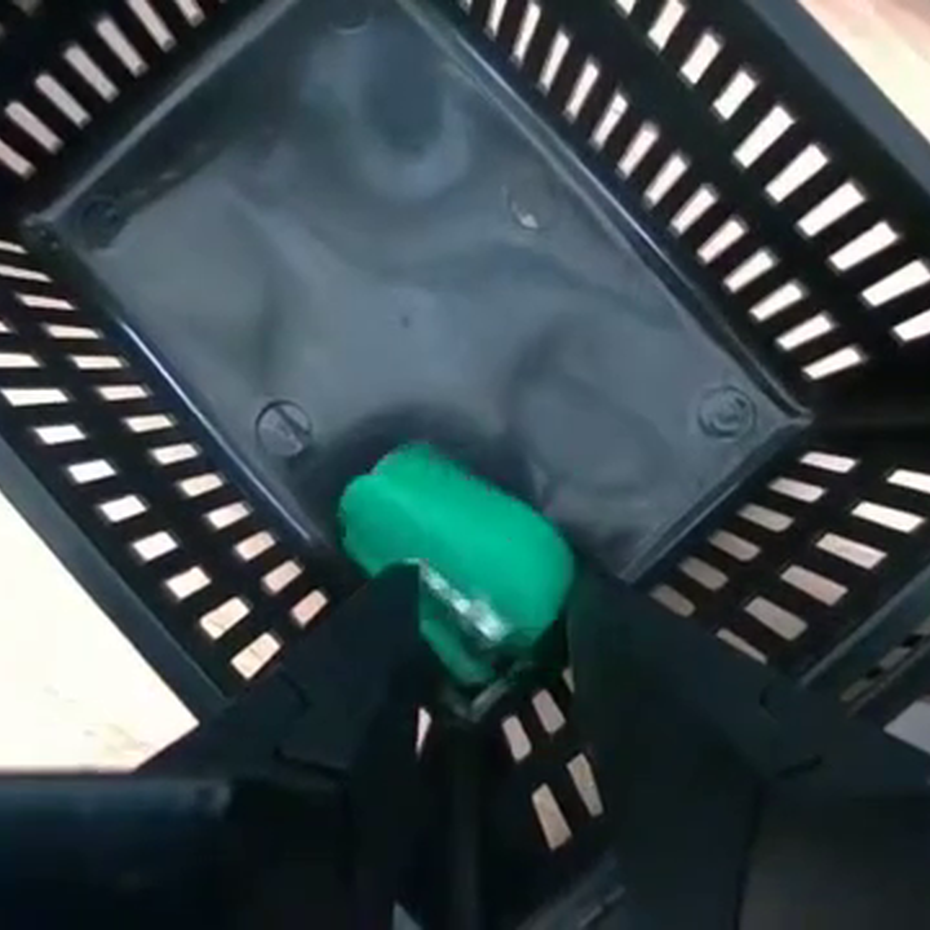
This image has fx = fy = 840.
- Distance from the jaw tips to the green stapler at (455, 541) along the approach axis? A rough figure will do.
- About 2 cm.
